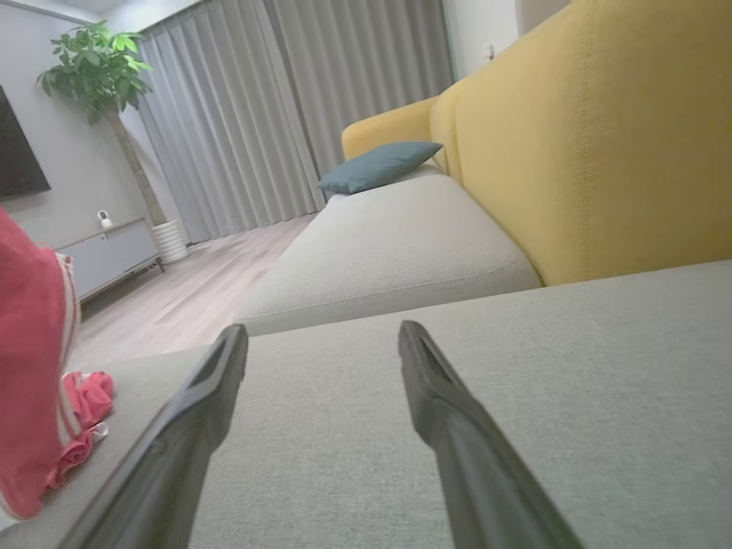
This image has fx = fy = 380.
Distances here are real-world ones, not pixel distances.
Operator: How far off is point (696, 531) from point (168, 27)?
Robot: 180.0 inches
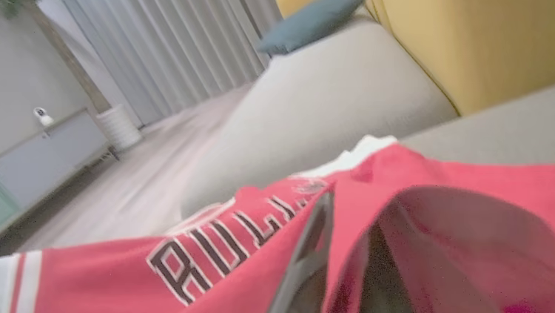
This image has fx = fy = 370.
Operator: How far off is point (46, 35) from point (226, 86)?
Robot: 61.3 inches
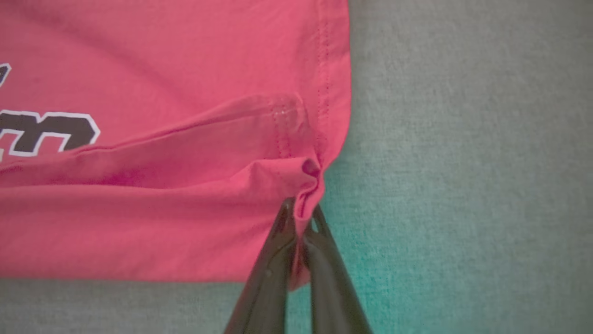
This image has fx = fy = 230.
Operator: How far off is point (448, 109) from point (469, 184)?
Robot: 1.7 inches
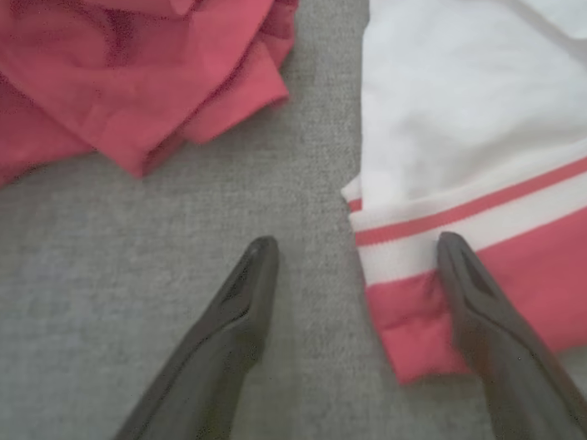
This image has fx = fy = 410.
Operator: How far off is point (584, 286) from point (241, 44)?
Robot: 4.1 inches
